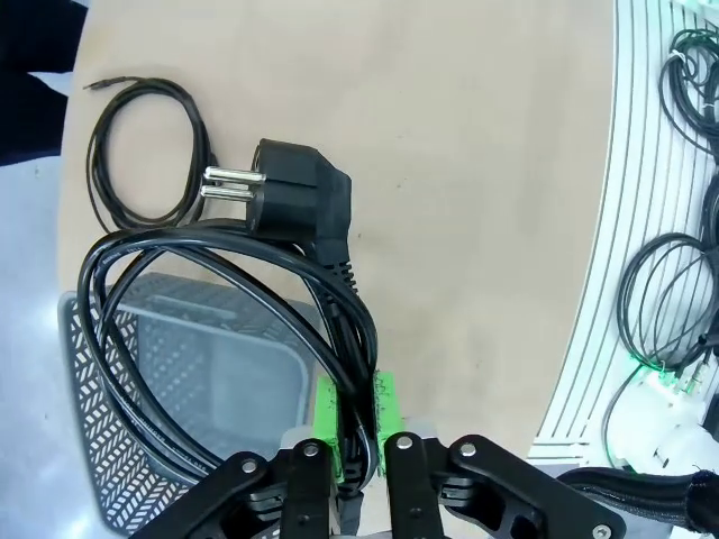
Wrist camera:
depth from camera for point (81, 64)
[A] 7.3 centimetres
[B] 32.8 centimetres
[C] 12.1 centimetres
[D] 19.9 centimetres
[B]
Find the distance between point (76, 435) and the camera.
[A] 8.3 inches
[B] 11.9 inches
[B]
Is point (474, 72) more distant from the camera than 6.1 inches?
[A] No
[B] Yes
[B]
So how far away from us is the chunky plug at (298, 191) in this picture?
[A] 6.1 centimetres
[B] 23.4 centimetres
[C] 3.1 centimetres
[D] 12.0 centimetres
[D]
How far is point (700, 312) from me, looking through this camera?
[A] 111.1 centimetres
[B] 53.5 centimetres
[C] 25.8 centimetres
[B]
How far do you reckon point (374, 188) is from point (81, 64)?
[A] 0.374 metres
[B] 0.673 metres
[A]
